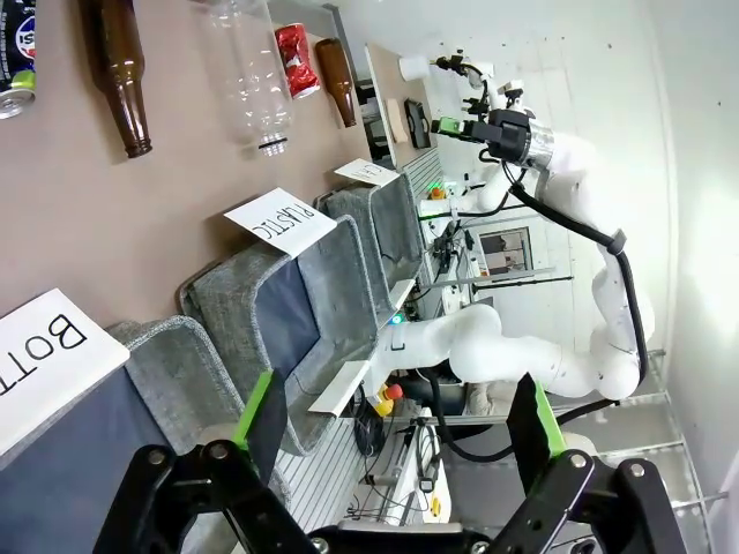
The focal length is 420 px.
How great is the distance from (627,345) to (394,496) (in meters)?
0.715

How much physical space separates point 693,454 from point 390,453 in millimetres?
3032

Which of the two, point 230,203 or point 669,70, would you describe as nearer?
point 230,203

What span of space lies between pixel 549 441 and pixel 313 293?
0.578 meters

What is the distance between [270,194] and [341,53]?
0.440 meters

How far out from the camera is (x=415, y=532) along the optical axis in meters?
0.082

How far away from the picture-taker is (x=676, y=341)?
306.5 cm

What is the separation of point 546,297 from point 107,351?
3.664m

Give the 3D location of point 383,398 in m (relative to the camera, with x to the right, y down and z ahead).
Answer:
(0.039, 0.321, 1.131)

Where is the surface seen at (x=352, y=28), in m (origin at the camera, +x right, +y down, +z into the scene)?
(-0.142, -2.118, 3.039)

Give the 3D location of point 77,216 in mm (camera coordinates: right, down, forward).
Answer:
(-257, -59, 303)

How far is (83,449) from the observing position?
277 mm

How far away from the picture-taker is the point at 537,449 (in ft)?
0.354

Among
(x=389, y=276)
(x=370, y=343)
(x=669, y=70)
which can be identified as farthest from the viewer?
(x=669, y=70)

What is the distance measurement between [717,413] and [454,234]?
2442 millimetres

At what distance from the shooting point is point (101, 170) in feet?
1.074

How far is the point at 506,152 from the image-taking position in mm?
692

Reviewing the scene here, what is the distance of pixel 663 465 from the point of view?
251.1 cm

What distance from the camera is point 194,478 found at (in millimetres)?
91

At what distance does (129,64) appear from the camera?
12.11 inches

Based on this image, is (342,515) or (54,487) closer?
(54,487)

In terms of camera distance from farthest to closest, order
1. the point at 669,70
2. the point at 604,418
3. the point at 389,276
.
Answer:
the point at 604,418
the point at 669,70
the point at 389,276

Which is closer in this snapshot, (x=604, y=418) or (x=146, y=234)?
(x=146, y=234)
